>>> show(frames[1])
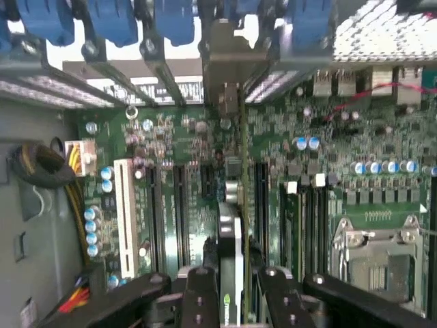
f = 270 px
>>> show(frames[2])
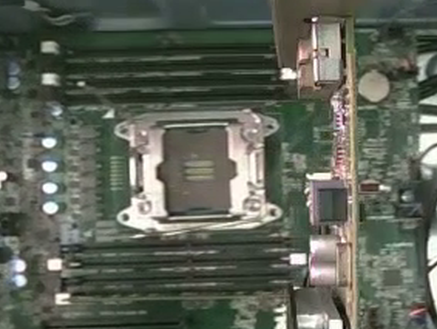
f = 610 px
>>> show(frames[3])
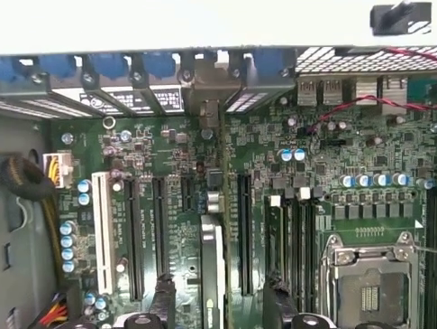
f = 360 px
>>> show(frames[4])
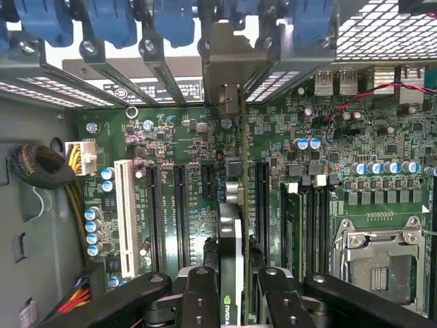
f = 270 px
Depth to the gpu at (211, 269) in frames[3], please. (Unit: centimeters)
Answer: 19.4
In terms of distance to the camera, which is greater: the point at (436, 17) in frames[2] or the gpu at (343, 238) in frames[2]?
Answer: point at (436, 17) in frames[2]
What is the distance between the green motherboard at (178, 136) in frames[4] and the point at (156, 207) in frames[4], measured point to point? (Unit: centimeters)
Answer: 5.6
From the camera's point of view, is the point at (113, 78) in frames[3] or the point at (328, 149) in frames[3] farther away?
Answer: point at (328, 149) in frames[3]
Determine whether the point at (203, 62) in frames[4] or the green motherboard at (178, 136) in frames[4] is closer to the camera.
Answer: point at (203, 62) in frames[4]
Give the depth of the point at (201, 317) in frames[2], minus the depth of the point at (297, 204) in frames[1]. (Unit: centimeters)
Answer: 19.0
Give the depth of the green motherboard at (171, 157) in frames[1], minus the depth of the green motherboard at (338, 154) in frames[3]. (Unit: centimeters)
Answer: -6.2
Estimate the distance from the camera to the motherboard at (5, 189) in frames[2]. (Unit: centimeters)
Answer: 40.6
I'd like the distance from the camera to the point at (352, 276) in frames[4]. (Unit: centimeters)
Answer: 21.4
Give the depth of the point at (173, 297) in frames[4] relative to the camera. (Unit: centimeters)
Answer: 9.5
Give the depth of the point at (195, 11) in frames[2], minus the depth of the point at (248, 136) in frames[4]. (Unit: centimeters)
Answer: 17.5
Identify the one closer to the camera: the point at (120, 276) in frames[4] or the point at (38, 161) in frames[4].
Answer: point at (38, 161) in frames[4]
